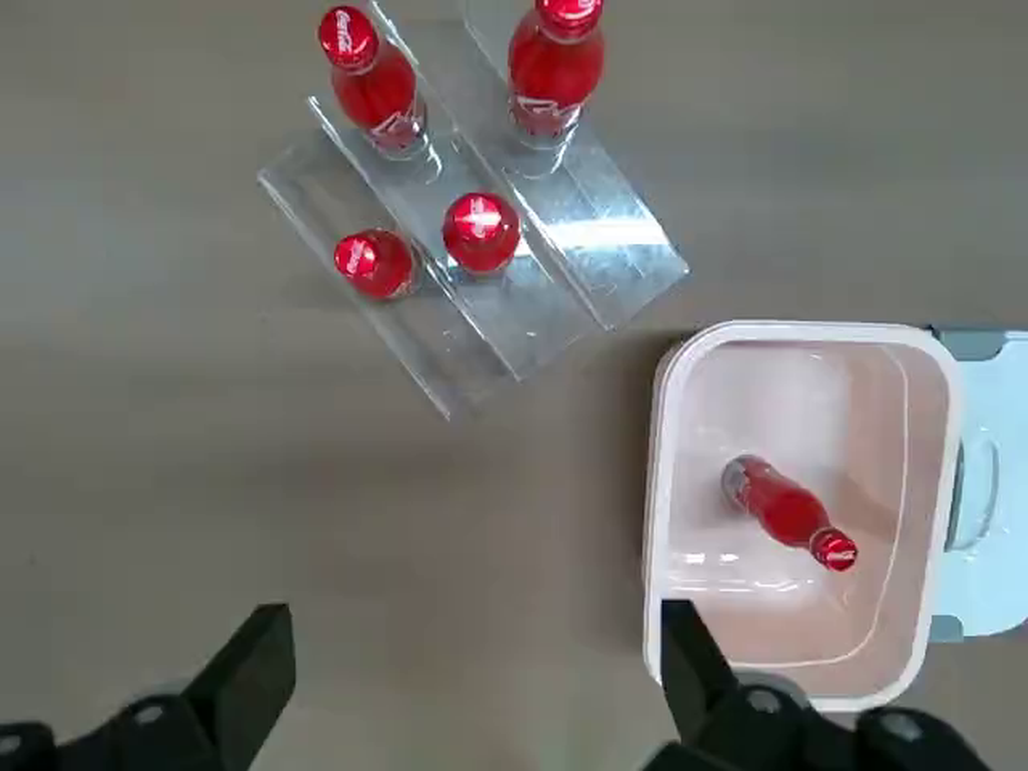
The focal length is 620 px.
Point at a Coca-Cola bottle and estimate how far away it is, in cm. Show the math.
Location: (786, 511)
Endpoints: (774, 539), (807, 489)
Apparent span = sqrt((807 - 774)**2 + (539 - 489)**2) = 60 px
True span ~ 5.2 cm
Depth = focal length * true span / apparent span = 620 * 5.2 / 60 = 53.7 cm
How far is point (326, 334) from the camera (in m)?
0.603
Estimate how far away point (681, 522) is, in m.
0.637
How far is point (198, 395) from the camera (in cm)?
61.1
